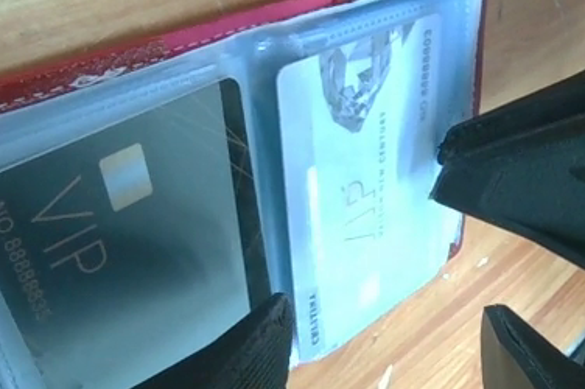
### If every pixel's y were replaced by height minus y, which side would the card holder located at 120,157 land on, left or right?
Left.

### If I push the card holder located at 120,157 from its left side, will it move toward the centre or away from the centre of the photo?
Toward the centre.

